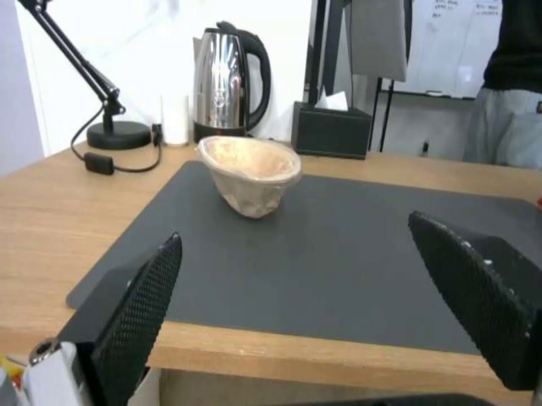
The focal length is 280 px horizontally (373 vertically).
> Of the spot at pixel [476, 307] and the spot at pixel [74, 362], which has the smaller depth?
spot at pixel [74, 362]
> Give me the range from the camera to the spot at pixel [523, 159]. I need it in m.
0.965
> Can you tell how far the spot at pixel [480, 114] is from the camera? I need it in m.
1.125
> Does the spot at pixel [221, 74] or the spot at pixel [402, 300] sit farther from the camera?
spot at pixel [221, 74]
> Range to the spot at pixel [18, 177]? I need it in m.
0.449
